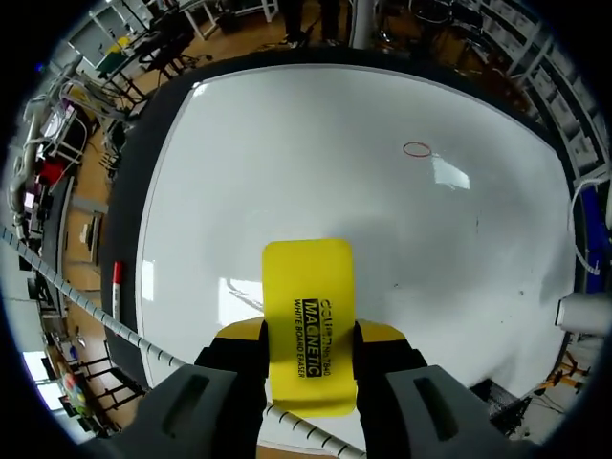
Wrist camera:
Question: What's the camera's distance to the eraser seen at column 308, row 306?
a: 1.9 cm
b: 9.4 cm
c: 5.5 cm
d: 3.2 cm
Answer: b: 9.4 cm

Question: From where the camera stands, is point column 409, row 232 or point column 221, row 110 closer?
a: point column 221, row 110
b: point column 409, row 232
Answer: b: point column 409, row 232

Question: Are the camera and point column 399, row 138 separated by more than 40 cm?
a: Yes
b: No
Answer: b: No

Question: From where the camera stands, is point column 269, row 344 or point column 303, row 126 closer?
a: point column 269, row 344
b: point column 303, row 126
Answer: a: point column 269, row 344

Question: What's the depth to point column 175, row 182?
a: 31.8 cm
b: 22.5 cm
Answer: b: 22.5 cm

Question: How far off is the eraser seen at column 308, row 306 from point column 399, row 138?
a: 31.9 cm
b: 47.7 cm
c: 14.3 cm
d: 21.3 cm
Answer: d: 21.3 cm

